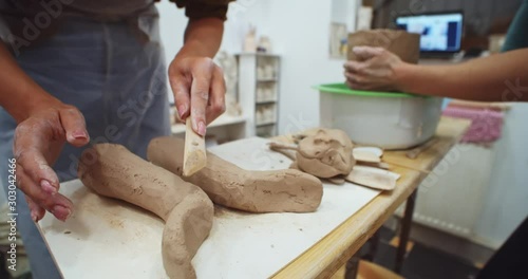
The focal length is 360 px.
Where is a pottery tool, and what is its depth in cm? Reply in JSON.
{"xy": [193, 150], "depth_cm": 50.2}
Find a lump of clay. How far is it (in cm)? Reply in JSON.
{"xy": [242, 181], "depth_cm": 54.8}
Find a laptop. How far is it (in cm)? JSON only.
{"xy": [435, 32], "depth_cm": 173.9}
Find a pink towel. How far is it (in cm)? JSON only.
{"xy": [478, 123], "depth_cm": 142.1}
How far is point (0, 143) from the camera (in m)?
0.68
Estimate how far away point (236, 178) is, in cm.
55.7
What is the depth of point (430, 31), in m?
1.76
